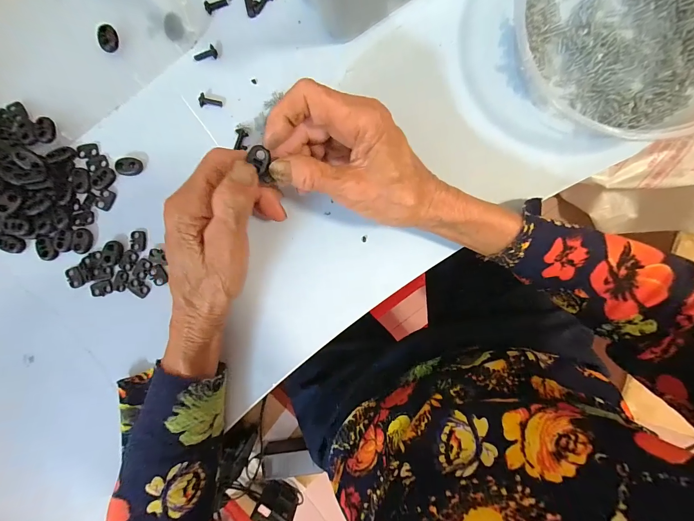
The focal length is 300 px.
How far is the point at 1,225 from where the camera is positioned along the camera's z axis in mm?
254

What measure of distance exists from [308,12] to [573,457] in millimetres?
391

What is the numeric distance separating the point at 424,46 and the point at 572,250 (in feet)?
0.660

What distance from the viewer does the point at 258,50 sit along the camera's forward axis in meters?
0.264

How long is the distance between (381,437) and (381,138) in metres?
0.312

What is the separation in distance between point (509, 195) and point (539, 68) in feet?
0.343

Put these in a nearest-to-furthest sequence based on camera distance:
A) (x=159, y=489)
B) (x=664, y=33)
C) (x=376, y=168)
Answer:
(x=376, y=168) < (x=159, y=489) < (x=664, y=33)

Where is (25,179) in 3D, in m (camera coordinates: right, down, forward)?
(-0.264, -0.067, 0.249)

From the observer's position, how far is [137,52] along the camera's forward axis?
0.264 meters

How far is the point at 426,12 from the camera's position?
25.2cm

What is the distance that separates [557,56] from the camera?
0.250 m

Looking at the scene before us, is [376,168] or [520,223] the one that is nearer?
[376,168]

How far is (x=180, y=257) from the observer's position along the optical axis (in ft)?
0.623

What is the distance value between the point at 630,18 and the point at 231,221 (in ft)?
1.153

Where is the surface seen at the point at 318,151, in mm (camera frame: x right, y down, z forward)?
(-22, -82, 227)

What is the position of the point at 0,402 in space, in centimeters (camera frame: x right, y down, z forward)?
(-44.7, 18.3, 39.2)

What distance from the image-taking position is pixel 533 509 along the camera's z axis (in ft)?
0.609

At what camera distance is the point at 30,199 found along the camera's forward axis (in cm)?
25.1

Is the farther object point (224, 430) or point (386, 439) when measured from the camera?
point (386, 439)

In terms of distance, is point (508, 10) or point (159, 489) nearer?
point (159, 489)

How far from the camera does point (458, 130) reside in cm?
26.1

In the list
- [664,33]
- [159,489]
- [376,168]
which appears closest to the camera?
[376,168]

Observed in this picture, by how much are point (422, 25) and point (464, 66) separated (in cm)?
4.8
